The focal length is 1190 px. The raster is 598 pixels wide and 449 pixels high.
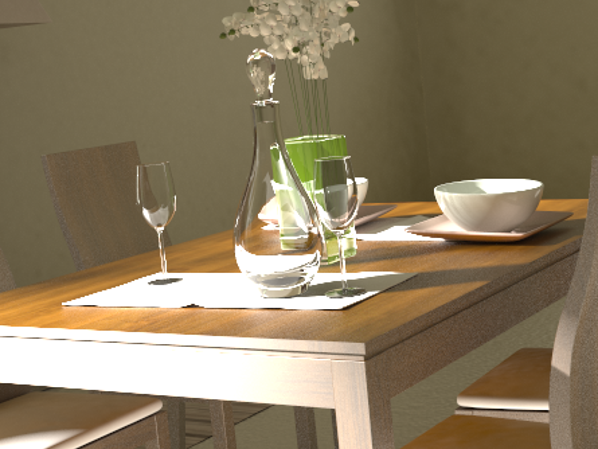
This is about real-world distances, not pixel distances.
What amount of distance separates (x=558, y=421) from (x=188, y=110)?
15.3 ft

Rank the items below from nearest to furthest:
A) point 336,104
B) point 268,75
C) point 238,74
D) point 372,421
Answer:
point 372,421, point 268,75, point 238,74, point 336,104

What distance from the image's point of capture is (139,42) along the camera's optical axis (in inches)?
236

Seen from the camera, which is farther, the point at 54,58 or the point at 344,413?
the point at 54,58

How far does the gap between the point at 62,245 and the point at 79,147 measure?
466mm

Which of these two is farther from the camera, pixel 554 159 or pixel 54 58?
pixel 554 159

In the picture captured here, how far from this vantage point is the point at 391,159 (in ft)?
26.3

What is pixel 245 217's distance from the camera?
2039 mm

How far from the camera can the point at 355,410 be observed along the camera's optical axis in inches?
68.1

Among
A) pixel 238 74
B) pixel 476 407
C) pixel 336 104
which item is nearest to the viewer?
pixel 476 407

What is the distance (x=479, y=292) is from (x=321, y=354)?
0.37 metres

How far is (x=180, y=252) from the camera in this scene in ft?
9.07

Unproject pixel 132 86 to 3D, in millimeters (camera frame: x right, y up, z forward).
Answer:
(-814, 680, 5961)

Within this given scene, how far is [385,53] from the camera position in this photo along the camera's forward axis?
7.96 m

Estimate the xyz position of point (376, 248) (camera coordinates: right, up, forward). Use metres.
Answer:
(0.17, -0.05, 2.53)

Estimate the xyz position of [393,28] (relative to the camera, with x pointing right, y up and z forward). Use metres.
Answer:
(0.64, 1.33, 8.05)

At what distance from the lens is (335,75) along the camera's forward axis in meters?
7.46

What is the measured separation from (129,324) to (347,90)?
569 centimetres

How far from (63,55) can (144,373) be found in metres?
3.86

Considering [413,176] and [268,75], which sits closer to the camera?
[268,75]

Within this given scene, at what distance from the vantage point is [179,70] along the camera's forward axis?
625cm

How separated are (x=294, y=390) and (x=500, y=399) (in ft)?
2.62

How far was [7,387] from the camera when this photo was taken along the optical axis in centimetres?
290
